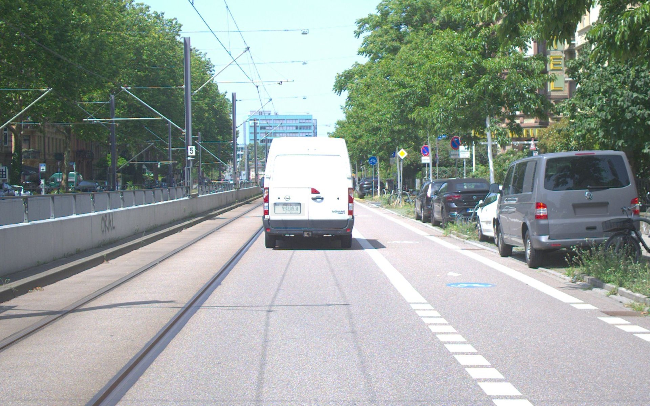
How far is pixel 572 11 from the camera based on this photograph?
1568cm

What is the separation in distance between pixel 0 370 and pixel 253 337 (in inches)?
113

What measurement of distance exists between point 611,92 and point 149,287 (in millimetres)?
15952

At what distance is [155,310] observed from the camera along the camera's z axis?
549 inches

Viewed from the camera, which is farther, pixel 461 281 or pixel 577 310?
pixel 461 281

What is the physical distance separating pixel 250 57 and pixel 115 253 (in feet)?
76.5

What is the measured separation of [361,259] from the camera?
909 inches

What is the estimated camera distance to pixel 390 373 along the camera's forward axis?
953 cm

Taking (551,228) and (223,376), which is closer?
(223,376)

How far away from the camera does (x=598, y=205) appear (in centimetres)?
1945

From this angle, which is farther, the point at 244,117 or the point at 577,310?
the point at 244,117

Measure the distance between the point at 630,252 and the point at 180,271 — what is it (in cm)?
765

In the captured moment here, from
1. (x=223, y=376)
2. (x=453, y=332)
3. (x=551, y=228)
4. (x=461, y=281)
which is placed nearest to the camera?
(x=223, y=376)

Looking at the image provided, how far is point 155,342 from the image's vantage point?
11.3 metres

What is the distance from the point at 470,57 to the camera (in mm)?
31830

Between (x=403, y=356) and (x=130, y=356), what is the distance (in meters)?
2.45

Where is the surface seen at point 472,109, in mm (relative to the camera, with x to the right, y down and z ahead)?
(4126, -2436, 31912)

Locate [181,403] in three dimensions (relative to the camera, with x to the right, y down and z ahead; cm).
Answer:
(-100, 145, 823)

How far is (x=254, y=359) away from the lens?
1022 centimetres

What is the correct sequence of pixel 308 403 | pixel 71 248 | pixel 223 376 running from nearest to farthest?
pixel 308 403
pixel 223 376
pixel 71 248

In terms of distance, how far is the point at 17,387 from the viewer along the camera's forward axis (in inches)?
347

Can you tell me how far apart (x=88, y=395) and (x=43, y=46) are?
59.7m

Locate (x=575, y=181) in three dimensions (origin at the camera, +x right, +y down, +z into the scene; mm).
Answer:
(4252, -291, 19514)
